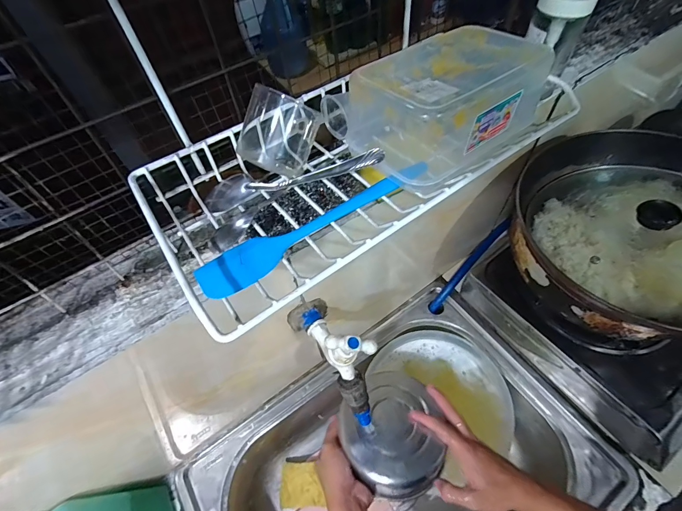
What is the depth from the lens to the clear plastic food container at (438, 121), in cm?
29.5
